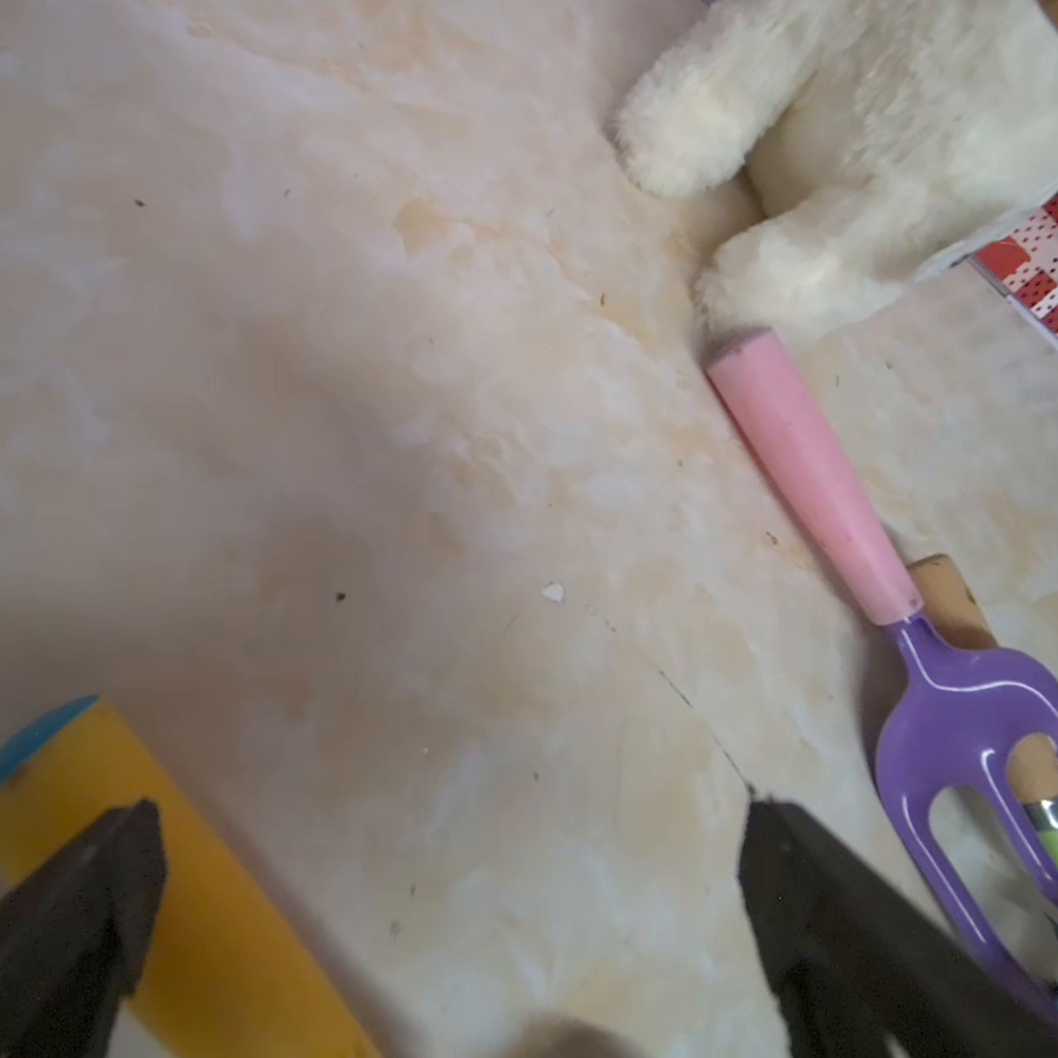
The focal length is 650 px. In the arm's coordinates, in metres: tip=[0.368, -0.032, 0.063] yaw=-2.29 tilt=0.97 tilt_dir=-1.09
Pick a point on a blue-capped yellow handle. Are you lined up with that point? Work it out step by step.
Blue-capped yellow handle: pixel (232, 931)
Spot straight below the gripper: (332, 818)
Offset right in the picture ~ -0.022 m
Offset up in the picture ~ -0.015 m
Picture right, in the arm's axes = (cos(yaw), sin(yaw)) = (cos(-2.29), sin(-2.29)) = (-0.659, -0.752)
Picture up, in the arm's axes = (-sin(yaw), cos(yaw)) = (0.752, -0.659)
Move = offset right * picture right + offset up * picture up = -0.022 * (-0.659, -0.752) + (-0.015) * (0.752, -0.659) = (0.003, 0.026) m
Target = tip + move = (0.368, -0.032) + (0.003, 0.026) = (0.371, -0.006) m
Distance to move = sqrt(0.003**2 + 0.026**2) = 0.026 m
Lined up (within 0.02 m)? 0.026 >= 0.02, so no
